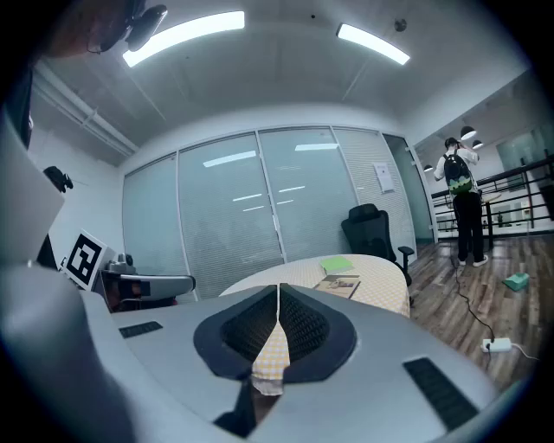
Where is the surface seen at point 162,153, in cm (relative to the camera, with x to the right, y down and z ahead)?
(-158.7, -92.6, 135.0)

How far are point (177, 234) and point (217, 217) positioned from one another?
0.537m

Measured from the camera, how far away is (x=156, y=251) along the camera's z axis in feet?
4.052

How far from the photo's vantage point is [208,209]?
53.45 inches

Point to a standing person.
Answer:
(458, 195)

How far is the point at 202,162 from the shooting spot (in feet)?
4.624

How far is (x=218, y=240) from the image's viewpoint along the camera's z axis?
4.376ft

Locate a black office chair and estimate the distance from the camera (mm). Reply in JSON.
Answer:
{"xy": [375, 232], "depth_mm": 1204}

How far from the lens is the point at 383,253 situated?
1131 millimetres

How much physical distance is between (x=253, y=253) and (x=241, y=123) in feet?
5.548

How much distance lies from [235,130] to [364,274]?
198.9 cm

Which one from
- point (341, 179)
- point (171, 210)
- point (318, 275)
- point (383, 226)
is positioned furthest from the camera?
point (341, 179)

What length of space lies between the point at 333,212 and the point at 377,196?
0.796 metres

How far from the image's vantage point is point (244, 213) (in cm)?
139.3

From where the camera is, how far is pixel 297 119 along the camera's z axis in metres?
1.592

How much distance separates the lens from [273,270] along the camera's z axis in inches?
41.15

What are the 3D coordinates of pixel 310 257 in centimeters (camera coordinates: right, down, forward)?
(36.7, 41.1, 141.1)

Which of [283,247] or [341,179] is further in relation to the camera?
[341,179]

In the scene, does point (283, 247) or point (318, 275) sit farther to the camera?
point (283, 247)
